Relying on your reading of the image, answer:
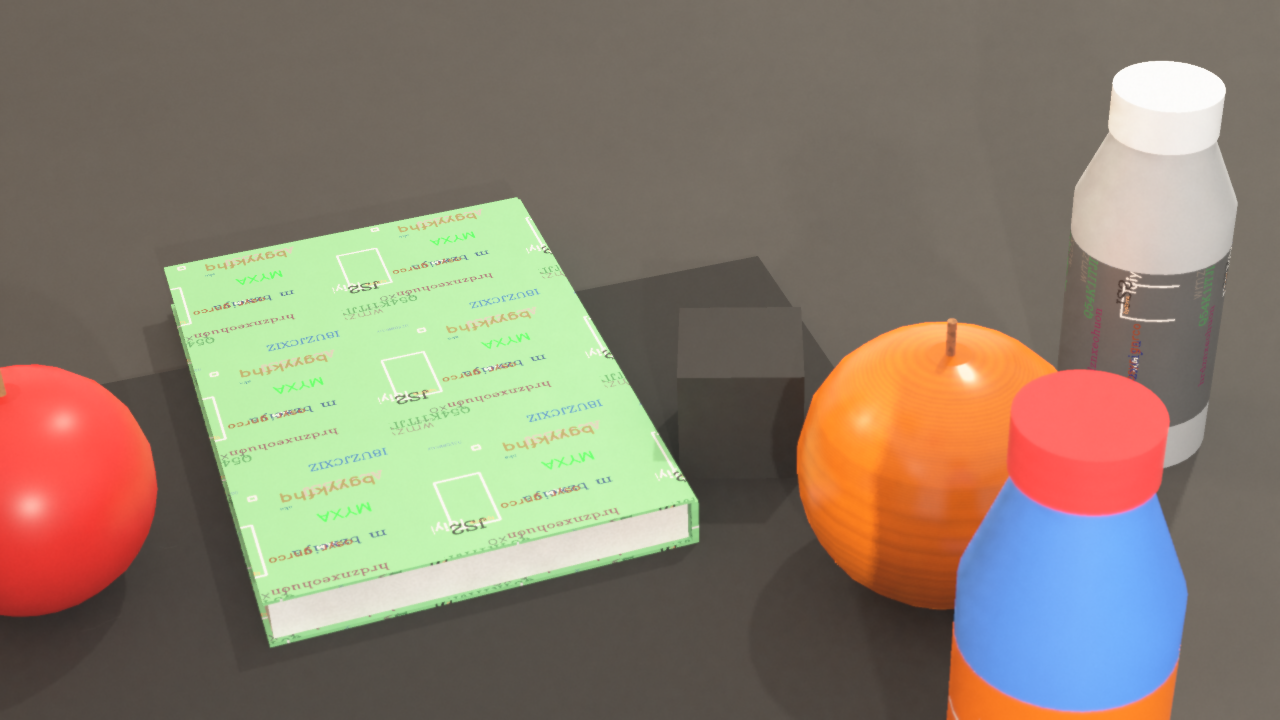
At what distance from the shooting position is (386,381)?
64.2cm

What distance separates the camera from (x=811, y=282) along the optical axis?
0.71 metres

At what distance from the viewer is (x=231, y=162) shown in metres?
0.79

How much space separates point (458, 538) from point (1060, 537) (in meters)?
0.21

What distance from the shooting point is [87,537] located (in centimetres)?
55.3

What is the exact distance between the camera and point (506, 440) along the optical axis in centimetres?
61.5

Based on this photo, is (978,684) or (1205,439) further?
(1205,439)

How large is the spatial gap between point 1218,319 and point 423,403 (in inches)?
9.16

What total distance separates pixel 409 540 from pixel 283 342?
4.32 inches

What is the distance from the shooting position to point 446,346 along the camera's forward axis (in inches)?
25.85

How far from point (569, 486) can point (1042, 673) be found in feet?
0.68

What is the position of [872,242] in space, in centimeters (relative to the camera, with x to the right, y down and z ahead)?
(8.0, -4.1, 73.2)

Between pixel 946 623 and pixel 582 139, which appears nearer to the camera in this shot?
pixel 946 623

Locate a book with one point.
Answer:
[418,419]

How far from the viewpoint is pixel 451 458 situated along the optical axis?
60.9 cm

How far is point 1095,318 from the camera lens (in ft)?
1.97

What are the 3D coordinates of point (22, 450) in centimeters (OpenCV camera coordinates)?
(-15.9, 2.3, 54.6)
